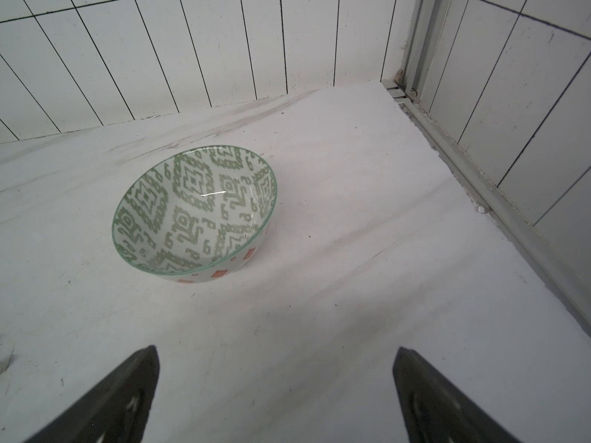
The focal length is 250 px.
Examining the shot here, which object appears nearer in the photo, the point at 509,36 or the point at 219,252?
the point at 219,252

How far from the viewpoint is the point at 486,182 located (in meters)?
0.29

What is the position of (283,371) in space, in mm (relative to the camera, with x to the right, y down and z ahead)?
(-8, 87, 154)

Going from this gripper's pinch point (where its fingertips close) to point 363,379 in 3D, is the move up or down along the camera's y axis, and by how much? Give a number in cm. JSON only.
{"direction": "down", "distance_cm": 3.7}

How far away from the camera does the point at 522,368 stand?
0.15 m

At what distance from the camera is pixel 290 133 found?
1.077 ft

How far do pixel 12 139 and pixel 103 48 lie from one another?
9.38 inches

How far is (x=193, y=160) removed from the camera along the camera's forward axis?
0.21m

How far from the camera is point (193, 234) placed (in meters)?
0.21

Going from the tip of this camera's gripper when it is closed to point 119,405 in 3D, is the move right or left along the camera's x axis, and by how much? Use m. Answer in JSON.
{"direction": "left", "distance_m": 0.046}

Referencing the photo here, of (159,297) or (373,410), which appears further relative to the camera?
(159,297)

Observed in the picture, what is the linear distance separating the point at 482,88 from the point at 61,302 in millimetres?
475

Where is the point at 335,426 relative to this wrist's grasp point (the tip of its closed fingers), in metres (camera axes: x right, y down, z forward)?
(0.028, 0.054, 0.042)

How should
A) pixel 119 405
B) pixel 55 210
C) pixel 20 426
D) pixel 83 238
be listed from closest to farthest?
pixel 119 405 < pixel 20 426 < pixel 83 238 < pixel 55 210

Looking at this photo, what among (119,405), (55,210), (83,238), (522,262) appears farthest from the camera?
(55,210)

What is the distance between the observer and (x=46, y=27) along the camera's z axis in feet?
1.00

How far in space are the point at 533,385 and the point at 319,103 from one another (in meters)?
0.35

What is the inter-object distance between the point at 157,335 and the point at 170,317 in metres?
0.01

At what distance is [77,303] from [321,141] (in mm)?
287

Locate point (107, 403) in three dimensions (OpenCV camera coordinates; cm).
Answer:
(-5.3, 4.8, 6.6)

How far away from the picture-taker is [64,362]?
161 millimetres

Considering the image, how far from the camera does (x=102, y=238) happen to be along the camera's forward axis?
23.1 centimetres

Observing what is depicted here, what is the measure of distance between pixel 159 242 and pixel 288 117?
24.7cm

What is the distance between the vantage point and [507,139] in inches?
11.21

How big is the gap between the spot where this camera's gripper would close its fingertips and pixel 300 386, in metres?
0.07

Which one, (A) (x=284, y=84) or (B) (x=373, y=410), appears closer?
(B) (x=373, y=410)

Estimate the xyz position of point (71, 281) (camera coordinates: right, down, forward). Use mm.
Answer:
(-195, 49, 202)
